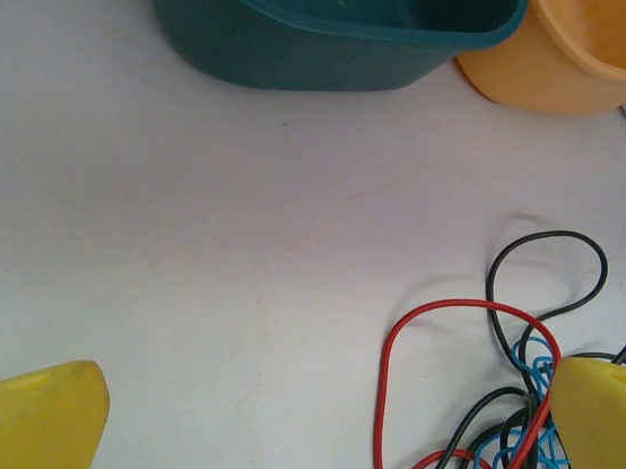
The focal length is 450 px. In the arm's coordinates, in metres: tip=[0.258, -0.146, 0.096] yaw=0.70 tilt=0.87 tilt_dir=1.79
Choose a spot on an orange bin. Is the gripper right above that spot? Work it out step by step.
Orange bin: at (570, 45)
Spot straight below the gripper: (222, 370)
Error right in the picture ≈ 0.134 m
Error up in the picture ≈ 0.139 m
Picture right, in the arm's axes = (cos(yaw), sin(yaw)) = (cos(0.70), sin(0.70)) = (0.765, 0.644)
Picture up, in the arm's axes = (-sin(yaw), cos(yaw)) = (-0.644, 0.765)
Move = error right * picture right + error up * picture up = 0.134 * (0.765, 0.644) + 0.139 * (-0.644, 0.765) = (0.013, 0.193) m
New position = tip + move = (0.258, -0.146) + (0.013, 0.193) = (0.271, 0.047) m
Distance to move = sqrt(0.013^2 + 0.193^2) = 0.193 m
Lined up (within 0.02 m)? 0.193 >= 0.02, so no
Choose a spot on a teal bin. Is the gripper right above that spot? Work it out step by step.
Teal bin: at (263, 17)
Spot straight below the gripper: (222, 370)
Error right in the picture ≈ -0.012 m, after correcting for the viewing angle (in raw pixels, the point is right of the landing spot)
Error up in the picture ≈ 0.101 m
Picture right, in the arm's axes = (cos(yaw), sin(yaw)) = (cos(0.70), sin(0.70)) = (0.765, 0.644)
Picture up, in the arm's axes = (-sin(yaw), cos(yaw)) = (-0.644, 0.765)
Move = error right * picture right + error up * picture up = -0.012 * (0.765, 0.644) + 0.101 * (-0.644, 0.765) = (-0.074, 0.070) m
New position = tip + move = (0.258, -0.146) + (-0.074, 0.070) = (0.184, -0.076) m
Distance to move = sqrt((-0.074)^2 + 0.070^2) = 0.102 m
Lined up (within 0.02 m)? 0.102 >= 0.02, so no
